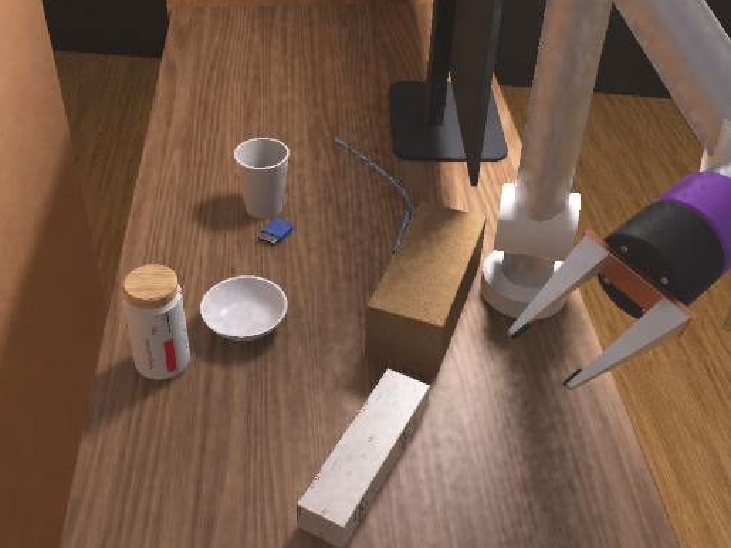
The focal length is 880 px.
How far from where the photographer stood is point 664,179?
2.82m

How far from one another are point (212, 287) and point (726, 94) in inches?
23.22

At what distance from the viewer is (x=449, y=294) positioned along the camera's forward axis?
95.4 cm

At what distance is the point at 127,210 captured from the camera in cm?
262.0

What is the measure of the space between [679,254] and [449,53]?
2.372ft

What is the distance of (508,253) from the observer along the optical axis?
3.346 ft

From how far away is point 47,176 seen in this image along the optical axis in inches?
65.30

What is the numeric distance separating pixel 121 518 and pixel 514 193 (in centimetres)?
52.7

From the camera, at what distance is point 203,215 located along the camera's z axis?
1.17m

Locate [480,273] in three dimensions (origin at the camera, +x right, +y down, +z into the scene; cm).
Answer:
(14.3, -0.1, 109.9)

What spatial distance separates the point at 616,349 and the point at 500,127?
0.80 m

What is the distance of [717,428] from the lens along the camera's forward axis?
2092mm

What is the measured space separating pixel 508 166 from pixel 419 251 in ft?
1.09

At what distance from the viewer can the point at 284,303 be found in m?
1.01

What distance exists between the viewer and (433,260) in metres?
0.99

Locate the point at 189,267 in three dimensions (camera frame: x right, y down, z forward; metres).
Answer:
(-0.220, -0.008, 1.089)

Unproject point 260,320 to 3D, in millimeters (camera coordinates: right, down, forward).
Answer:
(-122, 53, 1020)
